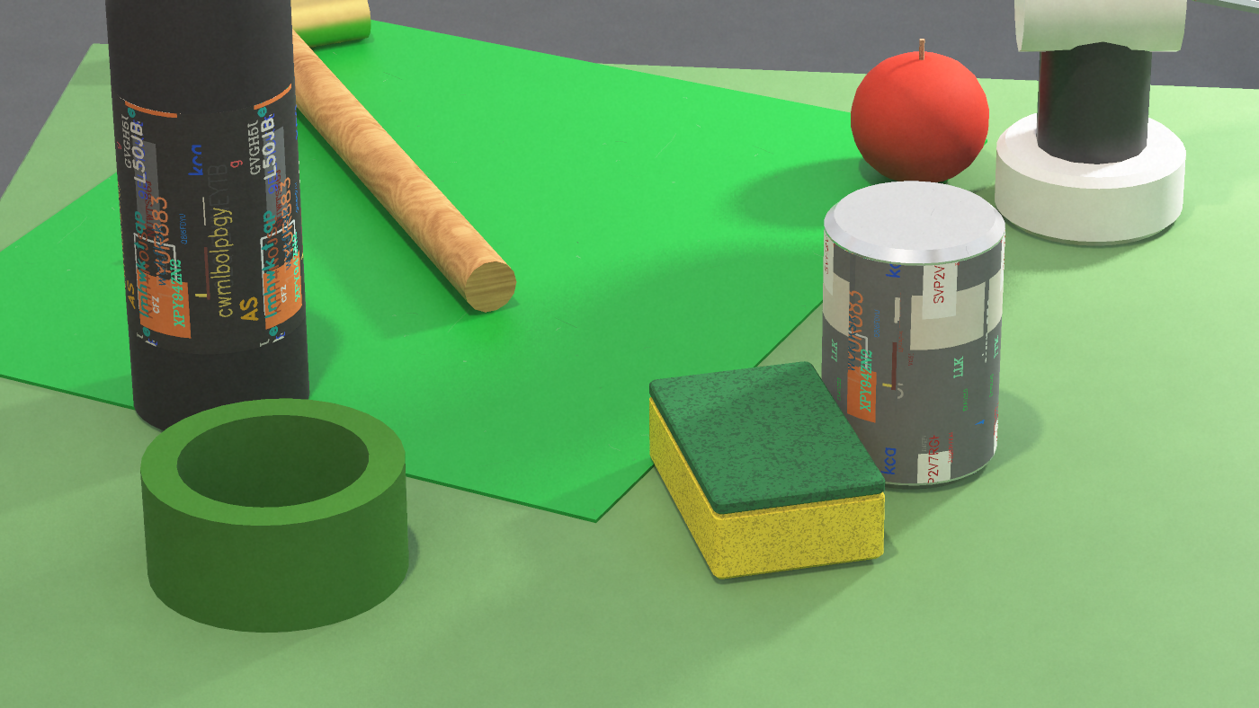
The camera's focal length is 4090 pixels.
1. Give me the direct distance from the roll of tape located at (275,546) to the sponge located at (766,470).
I get 0.7 ft.
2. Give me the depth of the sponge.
I'd say 5.3 ft.
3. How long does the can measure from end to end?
Somewhere around 0.4 ft.
